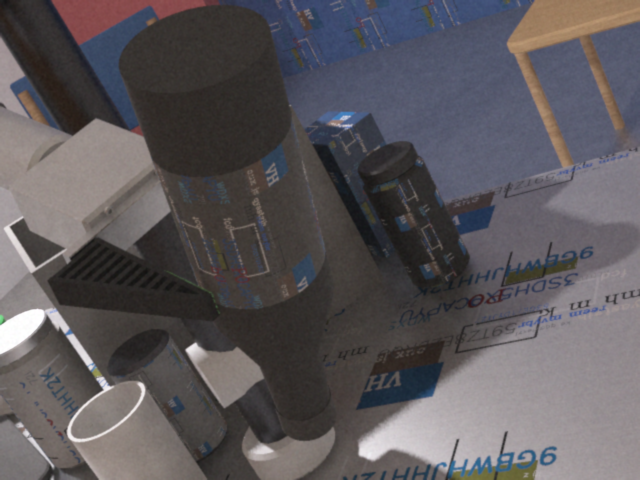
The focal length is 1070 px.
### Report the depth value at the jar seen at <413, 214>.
around 1.044 m

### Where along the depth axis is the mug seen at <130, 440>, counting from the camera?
around 0.912 m

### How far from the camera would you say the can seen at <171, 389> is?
around 0.985 m

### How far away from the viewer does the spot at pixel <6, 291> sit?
around 4.143 m

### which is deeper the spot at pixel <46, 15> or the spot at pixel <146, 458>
the spot at pixel <146, 458>

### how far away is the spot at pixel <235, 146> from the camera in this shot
around 0.408 m

